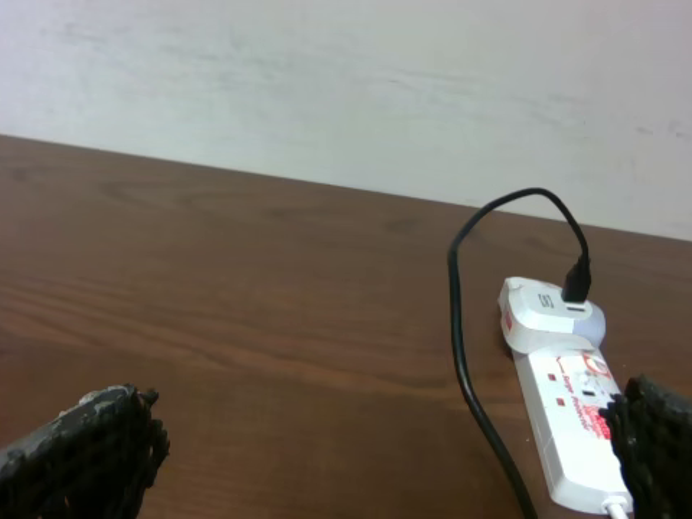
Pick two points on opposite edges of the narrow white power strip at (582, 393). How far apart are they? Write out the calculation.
Real size ≈ 6.4 cm
Edges: (526, 405), (617, 387)
Size in pixels = sqrt((617 - 526)^2 + (405 - 387)^2) = 93 px
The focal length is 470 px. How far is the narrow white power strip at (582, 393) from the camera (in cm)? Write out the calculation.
Distance from the camera = focal length * real size / size in pixels = 470 * 6.4 / 93 = 32.3 cm
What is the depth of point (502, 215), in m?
0.621
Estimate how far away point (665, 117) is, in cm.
56.1
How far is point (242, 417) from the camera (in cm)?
29.5
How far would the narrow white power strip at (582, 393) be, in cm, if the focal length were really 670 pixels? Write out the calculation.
Distance from the camera = focal length * real size / size in pixels = 670 * 6.4 / 93 = 46.1 cm
